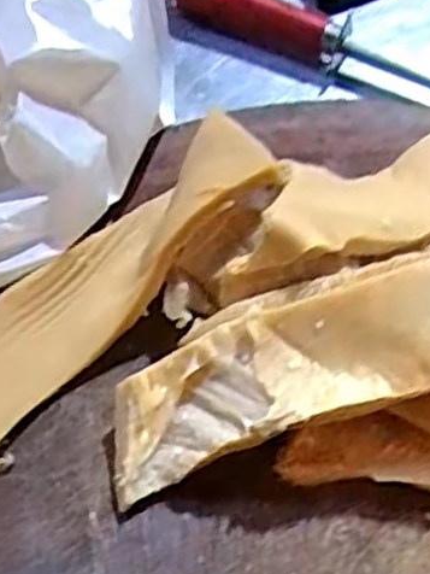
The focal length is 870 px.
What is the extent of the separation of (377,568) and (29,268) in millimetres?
194

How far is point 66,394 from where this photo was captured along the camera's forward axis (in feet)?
1.202

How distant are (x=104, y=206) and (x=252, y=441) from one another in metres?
0.141

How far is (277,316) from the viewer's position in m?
0.340

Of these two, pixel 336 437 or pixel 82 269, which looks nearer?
pixel 336 437

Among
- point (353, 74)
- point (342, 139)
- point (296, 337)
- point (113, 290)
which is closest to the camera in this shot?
point (296, 337)

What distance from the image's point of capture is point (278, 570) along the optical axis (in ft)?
1.075

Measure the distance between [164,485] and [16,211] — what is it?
136 mm

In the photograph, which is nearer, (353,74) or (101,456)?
(101,456)

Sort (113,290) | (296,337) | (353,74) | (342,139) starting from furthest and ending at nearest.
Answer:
(353,74) > (342,139) > (113,290) > (296,337)

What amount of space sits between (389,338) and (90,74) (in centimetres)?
18.1

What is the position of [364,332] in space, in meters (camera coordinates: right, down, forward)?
(0.056, 0.017, 0.329)

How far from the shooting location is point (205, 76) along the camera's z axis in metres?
0.577

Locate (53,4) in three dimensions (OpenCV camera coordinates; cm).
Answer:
(-7.2, -12.4, 40.7)

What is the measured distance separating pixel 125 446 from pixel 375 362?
0.103m

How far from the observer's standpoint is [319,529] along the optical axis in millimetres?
337

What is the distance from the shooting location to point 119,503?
0.335m

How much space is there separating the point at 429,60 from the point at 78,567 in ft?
1.359

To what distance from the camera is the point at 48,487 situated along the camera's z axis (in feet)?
1.133

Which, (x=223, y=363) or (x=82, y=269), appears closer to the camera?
(x=223, y=363)

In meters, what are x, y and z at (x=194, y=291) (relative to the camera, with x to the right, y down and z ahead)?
(-0.009, 0.002, 0.382)

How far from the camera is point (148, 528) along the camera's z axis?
33.8 centimetres

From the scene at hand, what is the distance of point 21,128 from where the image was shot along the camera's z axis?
0.396 m
